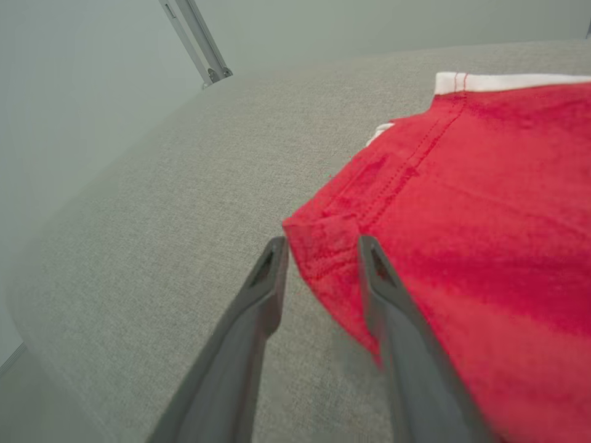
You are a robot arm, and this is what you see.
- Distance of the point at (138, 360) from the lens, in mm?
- 210 mm
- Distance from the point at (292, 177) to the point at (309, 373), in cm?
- 15.2 cm
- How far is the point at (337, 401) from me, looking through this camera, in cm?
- 14.3 cm
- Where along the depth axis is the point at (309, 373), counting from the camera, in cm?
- 15.6 cm
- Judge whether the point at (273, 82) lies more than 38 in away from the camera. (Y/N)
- N
